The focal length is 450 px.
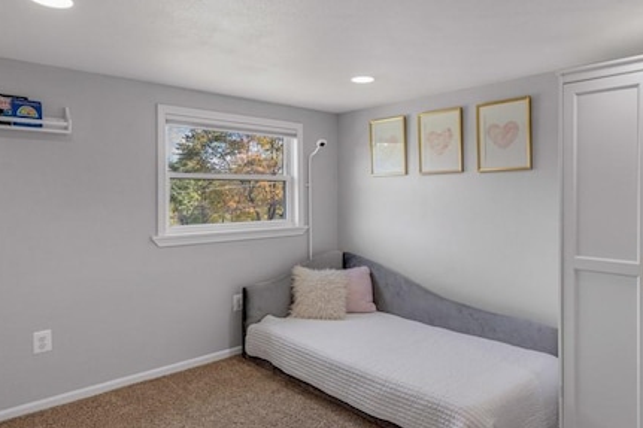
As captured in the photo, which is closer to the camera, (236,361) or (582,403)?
(582,403)

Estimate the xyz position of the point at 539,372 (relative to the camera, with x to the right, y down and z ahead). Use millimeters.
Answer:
(1262, 912, 2607)

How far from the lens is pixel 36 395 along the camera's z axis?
9.68ft

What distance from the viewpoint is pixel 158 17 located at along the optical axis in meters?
2.09

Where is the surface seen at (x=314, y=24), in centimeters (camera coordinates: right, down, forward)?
(-3, -91, 215)

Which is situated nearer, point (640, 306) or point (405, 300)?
point (640, 306)

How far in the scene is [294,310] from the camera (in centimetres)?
384

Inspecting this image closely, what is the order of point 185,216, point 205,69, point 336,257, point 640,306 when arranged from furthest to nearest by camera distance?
point 336,257 > point 185,216 > point 205,69 > point 640,306

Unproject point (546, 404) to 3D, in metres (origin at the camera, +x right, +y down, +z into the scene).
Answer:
(1.25, 1.06, 2.50)

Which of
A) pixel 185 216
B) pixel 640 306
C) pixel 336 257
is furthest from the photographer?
pixel 336 257

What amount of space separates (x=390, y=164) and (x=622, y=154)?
2091 millimetres

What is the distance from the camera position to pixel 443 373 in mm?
2621

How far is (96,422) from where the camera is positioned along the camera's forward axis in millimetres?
2791

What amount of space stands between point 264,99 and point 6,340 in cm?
247

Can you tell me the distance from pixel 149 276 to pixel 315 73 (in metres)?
1.89

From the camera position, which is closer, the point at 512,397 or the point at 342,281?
the point at 512,397

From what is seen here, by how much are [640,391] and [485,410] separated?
73 centimetres

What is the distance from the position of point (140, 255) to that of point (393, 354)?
6.27 ft

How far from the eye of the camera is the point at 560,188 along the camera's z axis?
238 centimetres

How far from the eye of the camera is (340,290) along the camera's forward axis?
12.6 feet

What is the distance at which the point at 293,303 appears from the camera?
3.97 m

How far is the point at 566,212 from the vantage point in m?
2.36

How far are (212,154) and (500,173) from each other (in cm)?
230
